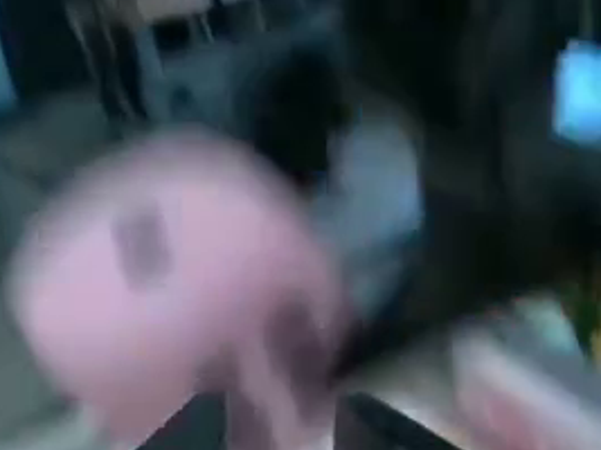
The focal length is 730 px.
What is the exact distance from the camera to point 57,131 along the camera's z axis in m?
3.744

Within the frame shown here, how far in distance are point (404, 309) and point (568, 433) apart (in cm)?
17.2

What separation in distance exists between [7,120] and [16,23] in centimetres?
47.4

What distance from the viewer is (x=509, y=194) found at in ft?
0.599

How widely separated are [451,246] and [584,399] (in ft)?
0.597

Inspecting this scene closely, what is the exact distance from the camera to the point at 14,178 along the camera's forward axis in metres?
3.698

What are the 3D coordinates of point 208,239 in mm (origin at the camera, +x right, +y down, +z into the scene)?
(-23, 4, 182)

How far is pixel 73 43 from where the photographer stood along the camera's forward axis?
3650 mm

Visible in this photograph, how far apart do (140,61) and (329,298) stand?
12.074 ft

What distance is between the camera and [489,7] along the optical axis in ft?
0.684

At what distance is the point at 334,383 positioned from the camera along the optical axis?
205 millimetres

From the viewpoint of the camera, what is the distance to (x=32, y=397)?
2.064 meters

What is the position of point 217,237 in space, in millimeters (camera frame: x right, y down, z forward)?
(-21, 3, 183)

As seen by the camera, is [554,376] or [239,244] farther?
[554,376]

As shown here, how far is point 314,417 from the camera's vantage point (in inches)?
7.97

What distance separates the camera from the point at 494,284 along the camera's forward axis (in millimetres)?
197

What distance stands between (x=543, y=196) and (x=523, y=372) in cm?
20.1

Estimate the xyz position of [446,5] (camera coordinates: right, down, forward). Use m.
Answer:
(0.038, -0.058, 0.206)

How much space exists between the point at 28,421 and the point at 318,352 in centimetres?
199.0
